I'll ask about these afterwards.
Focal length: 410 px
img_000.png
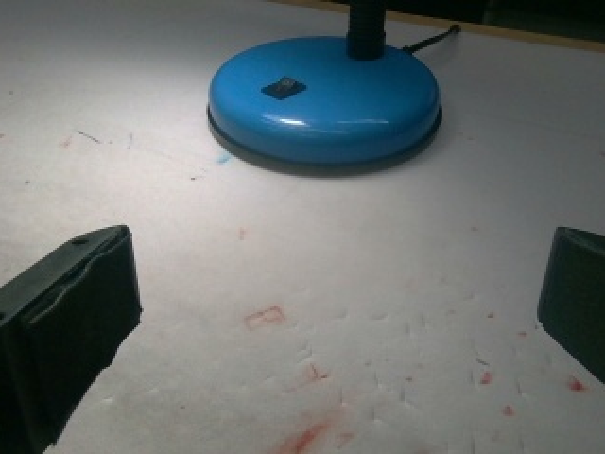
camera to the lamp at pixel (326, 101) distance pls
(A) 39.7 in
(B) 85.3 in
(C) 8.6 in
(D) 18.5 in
(C)
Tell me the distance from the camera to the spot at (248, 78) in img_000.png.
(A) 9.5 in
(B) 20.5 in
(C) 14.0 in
(A)
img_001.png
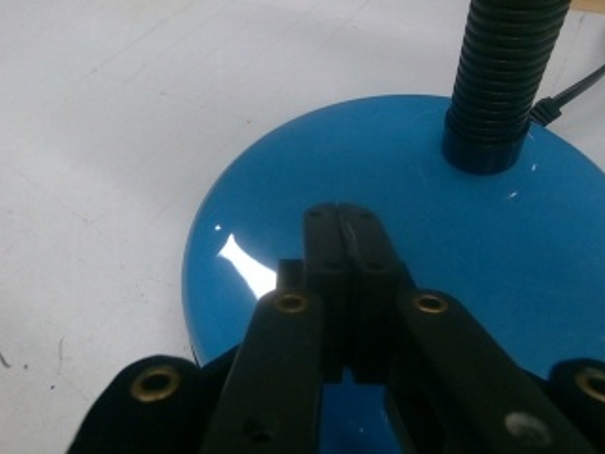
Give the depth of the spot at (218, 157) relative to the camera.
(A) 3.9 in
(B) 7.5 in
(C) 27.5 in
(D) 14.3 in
(B)
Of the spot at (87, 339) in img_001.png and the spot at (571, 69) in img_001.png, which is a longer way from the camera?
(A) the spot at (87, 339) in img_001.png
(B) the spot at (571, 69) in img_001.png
(B)
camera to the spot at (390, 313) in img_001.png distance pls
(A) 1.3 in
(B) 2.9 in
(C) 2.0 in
(B)
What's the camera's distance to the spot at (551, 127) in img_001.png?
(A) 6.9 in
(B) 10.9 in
(A)
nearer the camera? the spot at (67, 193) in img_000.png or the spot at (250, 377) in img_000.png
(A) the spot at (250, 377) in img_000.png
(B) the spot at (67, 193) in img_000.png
(A)
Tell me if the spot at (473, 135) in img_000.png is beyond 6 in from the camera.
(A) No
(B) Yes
(B)
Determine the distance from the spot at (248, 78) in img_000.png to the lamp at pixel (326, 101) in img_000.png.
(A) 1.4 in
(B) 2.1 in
(B)
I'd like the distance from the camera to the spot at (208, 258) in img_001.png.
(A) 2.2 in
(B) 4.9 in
(B)
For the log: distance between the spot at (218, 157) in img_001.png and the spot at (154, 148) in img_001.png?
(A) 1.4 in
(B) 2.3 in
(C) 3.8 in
(A)
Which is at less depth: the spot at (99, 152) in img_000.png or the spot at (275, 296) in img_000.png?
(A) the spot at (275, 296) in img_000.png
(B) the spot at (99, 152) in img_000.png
(A)
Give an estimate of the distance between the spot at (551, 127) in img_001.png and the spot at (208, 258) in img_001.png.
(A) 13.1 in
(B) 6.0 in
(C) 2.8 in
(B)
